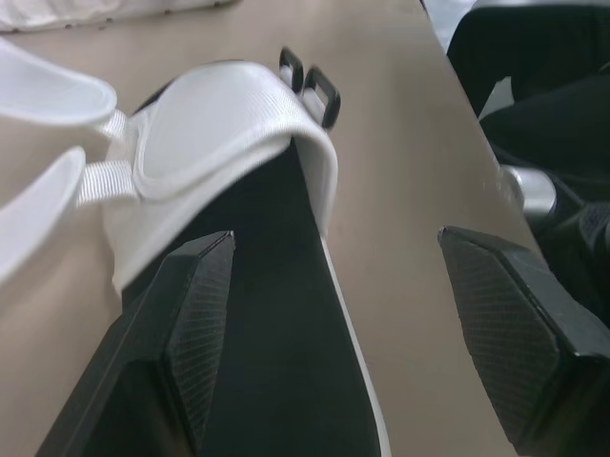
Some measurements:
Out of point (x=315, y=129) and point (x=213, y=40), which is closer in?
Point (x=315, y=129), it seems.
Any idea how far point (x=340, y=228) is from point (x=315, y=129)?
Just about 2.4 inches.
Point (x=110, y=172) from point (x=246, y=39), distance?
Approximately 8.5 inches.
How far is point (x=110, y=172) from where the picture was taken?
Approximately 6.0 inches.
point (x=331, y=103) or point (x=340, y=228) nearer to camera
Point (x=331, y=103) is the nearer one.
What's the range from the camera to point (x=177, y=49)?
It's about 12.2 inches away.
Straight-line distance, point (x=213, y=40) to point (x=331, y=103)?
8.1 inches or so.
